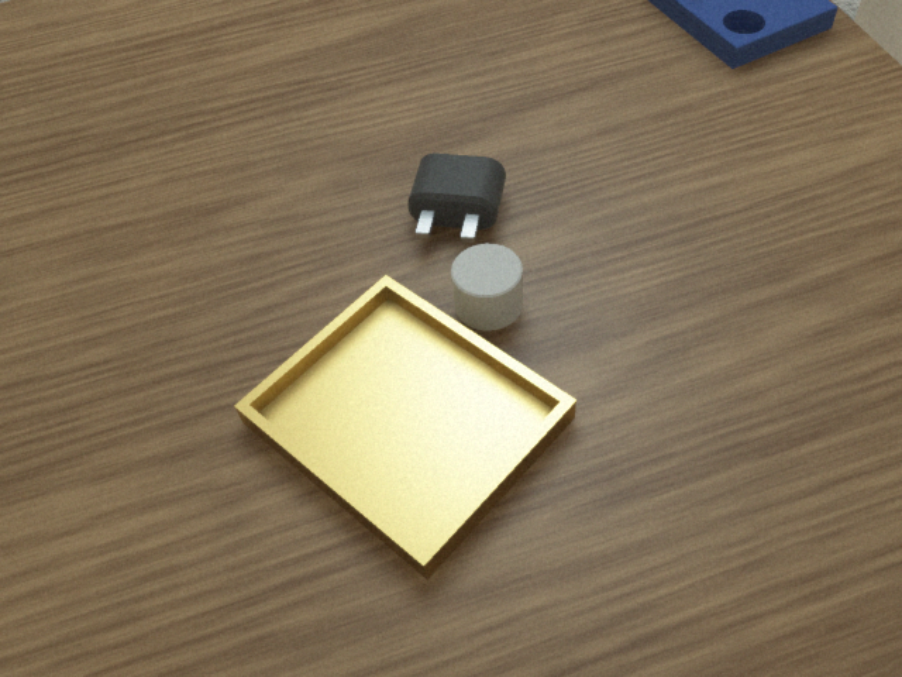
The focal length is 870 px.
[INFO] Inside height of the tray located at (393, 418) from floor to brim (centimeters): 1
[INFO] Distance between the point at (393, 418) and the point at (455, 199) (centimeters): 12
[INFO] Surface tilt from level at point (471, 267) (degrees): 0
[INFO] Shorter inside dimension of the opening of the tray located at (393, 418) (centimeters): 8
